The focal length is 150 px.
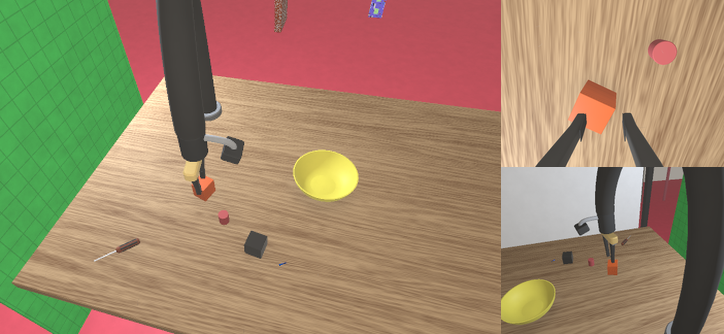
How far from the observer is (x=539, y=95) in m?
0.22

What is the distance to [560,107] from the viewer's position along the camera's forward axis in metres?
0.22

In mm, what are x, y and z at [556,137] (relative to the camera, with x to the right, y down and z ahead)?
(-90, 87, 240)

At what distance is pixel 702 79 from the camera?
0.20 metres

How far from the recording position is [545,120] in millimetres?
230

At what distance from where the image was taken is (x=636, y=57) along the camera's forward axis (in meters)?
0.19

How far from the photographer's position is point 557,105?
0.722 feet

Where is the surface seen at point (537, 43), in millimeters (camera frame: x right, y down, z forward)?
(-97, -51, 191)

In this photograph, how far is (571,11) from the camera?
0.18m

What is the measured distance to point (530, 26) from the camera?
184 mm

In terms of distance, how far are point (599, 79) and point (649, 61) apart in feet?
0.23

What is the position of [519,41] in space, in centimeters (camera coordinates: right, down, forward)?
(-11.9, -5.4, 19.1)

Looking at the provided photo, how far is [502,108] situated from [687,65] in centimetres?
27.4

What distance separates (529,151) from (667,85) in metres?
0.25

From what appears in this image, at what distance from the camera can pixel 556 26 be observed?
183mm
